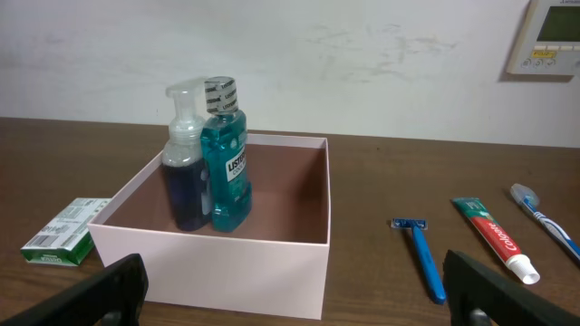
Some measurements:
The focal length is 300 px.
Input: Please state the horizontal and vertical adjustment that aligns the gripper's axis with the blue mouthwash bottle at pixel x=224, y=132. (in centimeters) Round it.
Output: 7 cm left and 3 cm down
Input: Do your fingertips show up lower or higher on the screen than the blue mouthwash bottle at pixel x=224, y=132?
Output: lower
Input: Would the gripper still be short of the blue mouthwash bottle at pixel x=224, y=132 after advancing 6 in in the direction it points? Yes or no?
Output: yes
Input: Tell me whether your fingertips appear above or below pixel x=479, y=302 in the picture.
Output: above
